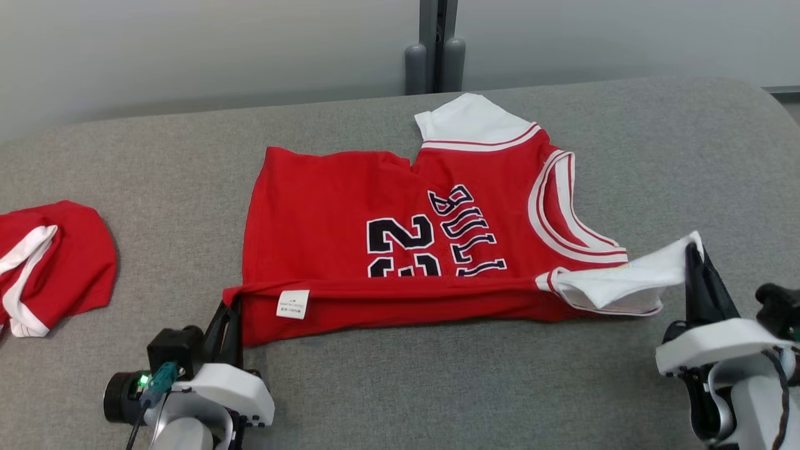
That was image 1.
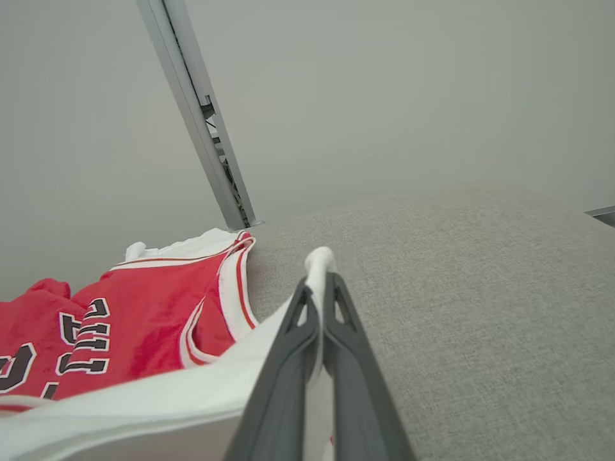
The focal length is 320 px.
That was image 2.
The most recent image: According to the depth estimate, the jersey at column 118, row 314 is 26 centimetres from the camera.
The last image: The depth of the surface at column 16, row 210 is 64 centimetres.
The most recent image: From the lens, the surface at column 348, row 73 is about 60 centimetres away.
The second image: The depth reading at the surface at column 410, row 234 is 31 centimetres.
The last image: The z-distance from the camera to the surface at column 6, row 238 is 66 centimetres.
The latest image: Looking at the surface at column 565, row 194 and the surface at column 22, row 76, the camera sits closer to the surface at column 22, row 76.
